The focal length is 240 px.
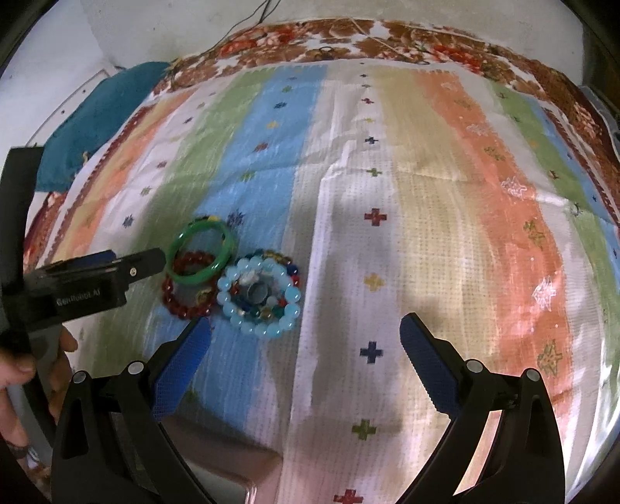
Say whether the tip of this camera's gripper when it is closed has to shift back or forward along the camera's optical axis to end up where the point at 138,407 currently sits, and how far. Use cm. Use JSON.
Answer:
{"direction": "back", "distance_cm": 8.4}

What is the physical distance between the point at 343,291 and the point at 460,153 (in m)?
0.23

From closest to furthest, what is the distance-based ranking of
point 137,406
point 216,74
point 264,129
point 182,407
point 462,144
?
point 137,406 → point 182,407 → point 462,144 → point 264,129 → point 216,74

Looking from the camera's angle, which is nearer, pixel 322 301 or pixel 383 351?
pixel 383 351

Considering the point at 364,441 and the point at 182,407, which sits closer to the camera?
the point at 364,441

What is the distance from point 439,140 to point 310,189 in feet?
0.60

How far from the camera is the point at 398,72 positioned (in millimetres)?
369

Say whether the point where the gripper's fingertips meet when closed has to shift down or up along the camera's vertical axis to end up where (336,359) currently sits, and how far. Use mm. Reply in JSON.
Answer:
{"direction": "down", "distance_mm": 39}

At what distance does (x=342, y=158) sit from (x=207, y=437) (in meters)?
0.30

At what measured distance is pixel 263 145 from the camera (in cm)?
28.8

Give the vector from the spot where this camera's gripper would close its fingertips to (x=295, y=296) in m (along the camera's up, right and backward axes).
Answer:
(0.005, -0.012, -0.045)

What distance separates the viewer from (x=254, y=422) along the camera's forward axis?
5.65 inches

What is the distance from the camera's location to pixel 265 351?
170mm

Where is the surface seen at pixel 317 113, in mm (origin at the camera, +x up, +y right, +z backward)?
(204, 12, -305)

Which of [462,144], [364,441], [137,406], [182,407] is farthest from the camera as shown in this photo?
[462,144]

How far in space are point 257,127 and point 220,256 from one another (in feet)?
0.72

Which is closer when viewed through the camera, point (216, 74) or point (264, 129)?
point (264, 129)

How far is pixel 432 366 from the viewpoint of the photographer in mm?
77

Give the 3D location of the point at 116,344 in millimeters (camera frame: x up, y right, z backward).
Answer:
(-97, -207, -179)

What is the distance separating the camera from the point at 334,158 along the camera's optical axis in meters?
0.25

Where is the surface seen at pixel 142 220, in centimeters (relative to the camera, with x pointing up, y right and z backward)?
(4.5, -22.9, -26.5)

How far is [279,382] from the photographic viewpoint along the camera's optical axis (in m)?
0.16

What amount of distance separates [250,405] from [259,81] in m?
0.55

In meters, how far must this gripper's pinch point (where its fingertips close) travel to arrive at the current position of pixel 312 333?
0.05

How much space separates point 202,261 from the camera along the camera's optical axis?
21.1 centimetres

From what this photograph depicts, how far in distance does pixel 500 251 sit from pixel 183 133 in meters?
0.50

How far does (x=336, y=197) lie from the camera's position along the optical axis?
22.3cm
